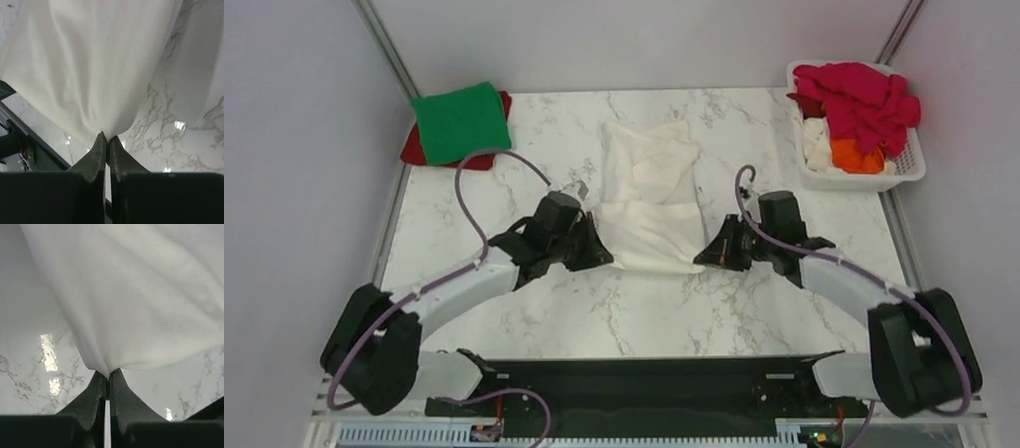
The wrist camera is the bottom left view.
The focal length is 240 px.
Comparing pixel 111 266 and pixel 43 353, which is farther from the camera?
pixel 43 353

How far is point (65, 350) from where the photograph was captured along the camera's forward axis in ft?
0.711

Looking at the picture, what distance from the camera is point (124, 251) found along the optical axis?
18.7 cm

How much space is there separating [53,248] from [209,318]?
14.1cm

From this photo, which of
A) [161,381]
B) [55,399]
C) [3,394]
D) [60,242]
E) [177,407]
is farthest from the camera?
[177,407]

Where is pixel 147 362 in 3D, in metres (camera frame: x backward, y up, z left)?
(-0.170, -0.019, -0.025)

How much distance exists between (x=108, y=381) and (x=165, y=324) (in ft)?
0.283

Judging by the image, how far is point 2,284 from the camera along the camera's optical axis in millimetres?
176

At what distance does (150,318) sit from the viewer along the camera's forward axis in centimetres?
18.3

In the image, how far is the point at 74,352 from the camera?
222mm

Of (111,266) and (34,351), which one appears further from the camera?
(34,351)

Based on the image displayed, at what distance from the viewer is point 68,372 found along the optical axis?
8.79 inches

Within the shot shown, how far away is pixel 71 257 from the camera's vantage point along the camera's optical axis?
16.7 centimetres

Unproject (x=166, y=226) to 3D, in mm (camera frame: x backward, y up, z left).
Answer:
(-206, 93, -46)

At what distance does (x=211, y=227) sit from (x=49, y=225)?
15.6 centimetres

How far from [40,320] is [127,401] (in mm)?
131

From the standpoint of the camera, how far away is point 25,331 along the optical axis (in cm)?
19.3

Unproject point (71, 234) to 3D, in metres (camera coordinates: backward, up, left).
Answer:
(-0.168, 0.070, 0.028)

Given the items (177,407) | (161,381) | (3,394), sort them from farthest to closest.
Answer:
(177,407)
(161,381)
(3,394)

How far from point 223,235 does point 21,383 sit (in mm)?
235

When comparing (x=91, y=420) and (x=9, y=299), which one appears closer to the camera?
(x=91, y=420)

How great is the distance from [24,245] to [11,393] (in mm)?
119

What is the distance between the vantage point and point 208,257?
0.731 ft
